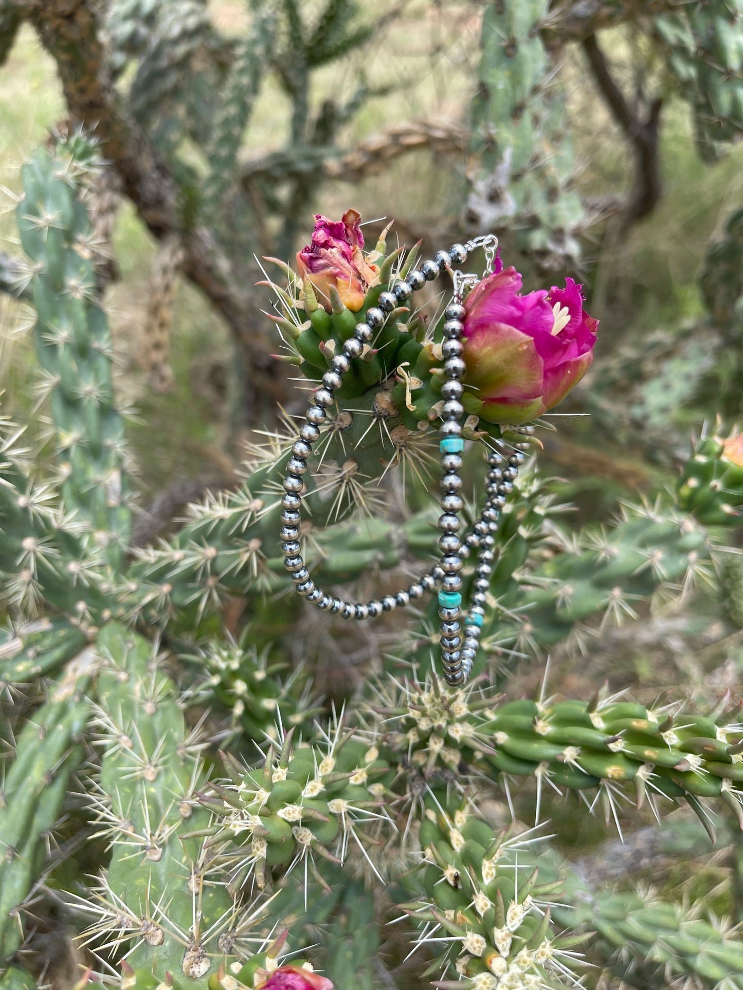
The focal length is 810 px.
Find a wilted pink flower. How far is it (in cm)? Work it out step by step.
Location: (524, 346)
Endpoints: (512, 423), (534, 292)
Size in the image = √((534 - 512)² + (423 - 292)²) = 133 px
Actual size ≈ 4.1 cm
Depth = focal length × actual size / size in the image = 810 × 4.1 / 133 = 25.0 cm
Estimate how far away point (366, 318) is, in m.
0.258
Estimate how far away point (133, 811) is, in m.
0.330
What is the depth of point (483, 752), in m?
0.320
